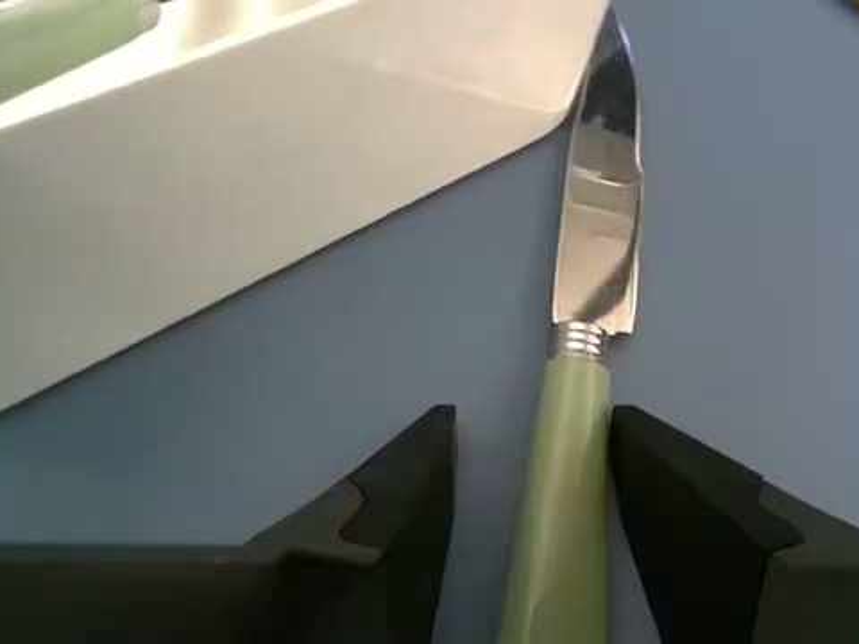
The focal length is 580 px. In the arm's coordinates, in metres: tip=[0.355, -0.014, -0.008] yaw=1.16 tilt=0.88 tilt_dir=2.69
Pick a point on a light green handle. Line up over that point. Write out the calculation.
Light green handle: pixel (553, 449)
Going straight down, the gripper lands at: (531, 429)
Error right in the picture ≈ 0.002 m
Error up in the picture ≈ -0.008 m
Picture right, in the arm's axes = (cos(yaw), sin(yaw)) = (cos(1.16), sin(1.16)) = (0.399, 0.917)
Picture up, in the arm's axes = (-sin(yaw), cos(yaw)) = (-0.917, 0.399)
Move = error right × picture right + error up × picture up = 0.002 × (0.399, 0.917) + (-0.008) × (-0.917, 0.399) = (0.008, -0.001) m
Target = tip + move = (0.355, -0.014) + (0.008, -0.001) = (0.363, -0.015) m
Length of the move = √(0.008² + (-0.001)²) = 0.008 m
Lined up before moving (within 0.02 m)? 0.008 < 0.02, so yes
